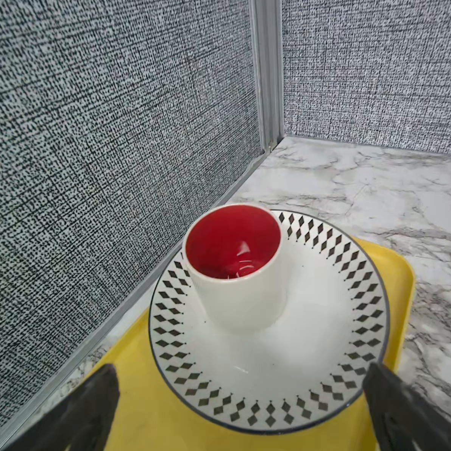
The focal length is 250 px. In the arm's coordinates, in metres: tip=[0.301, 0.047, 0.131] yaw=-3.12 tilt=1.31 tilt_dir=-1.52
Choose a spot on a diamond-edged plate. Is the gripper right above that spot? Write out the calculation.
Diamond-edged plate: at (318, 354)
Spot straight below the gripper: (255, 434)
Error right in the picture ~ 0.052 m
Error up in the picture ~ 0.054 m
Picture right, in the arm's axes = (cos(yaw), sin(yaw)) = (cos(-3.12), sin(-3.12)) = (-1.000, -0.022)
Picture up, in the arm's axes = (-sin(yaw), cos(yaw)) = (0.022, -1.000)
Move = error right * picture right + error up * picture up = 0.052 * (-1.000, -0.022) + 0.054 * (0.022, -1.000) = (-0.051, -0.055) m
New position = tip + move = (0.301, 0.047) + (-0.051, -0.055) = (0.250, -0.008) m
Length of the move = sqrt((-0.051)**2 + (-0.055)**2) = 0.075 m
Lined up (within 0.02 m)? 0.075 >= 0.02, so no
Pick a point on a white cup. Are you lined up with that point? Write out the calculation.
White cup: at (240, 291)
Spot straight below the gripper: (255, 434)
Error right in the picture ~ -0.004 m
Error up in the picture ~ 0.069 m
Picture right, in the arm's axes = (cos(yaw), sin(yaw)) = (cos(-3.12), sin(-3.12)) = (-1.000, -0.022)
Picture up, in the arm's axes = (-sin(yaw), cos(yaw)) = (0.022, -1.000)
Move = error right * picture right + error up * picture up = -0.004 * (-1.000, -0.022) + 0.069 * (0.022, -1.000) = (0.006, -0.069) m
New position = tip + move = (0.301, 0.047) + (0.006, -0.069) = (0.307, -0.022) m
Length of the move = sqrt(0.006**2 + (-0.069)**2) = 0.069 m
Lined up (within 0.02 m)? 0.069 >= 0.02, so no
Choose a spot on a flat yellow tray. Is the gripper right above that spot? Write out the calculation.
Flat yellow tray: at (149, 416)
Spot straight below the gripper: (255, 434)
Error right in the picture ~ -0.085 m
Error up in the picture ~ 0.020 m
Picture right, in the arm's axes = (cos(yaw), sin(yaw)) = (cos(-3.12), sin(-3.12)) = (-1.000, -0.022)
Picture up, in the arm's axes = (-sin(yaw), cos(yaw)) = (0.022, -1.000)
Move = error right * picture right + error up * picture up = -0.085 * (-1.000, -0.022) + 0.020 * (0.022, -1.000) = (0.085, -0.018) m
New position = tip + move = (0.301, 0.047) + (0.085, -0.018) = (0.386, 0.029) m
Length of the move = sqrt(0.085**2 + (-0.018)**2) = 0.087 m
Lined up (within 0.02 m)? 0.087 >= 0.02, so no
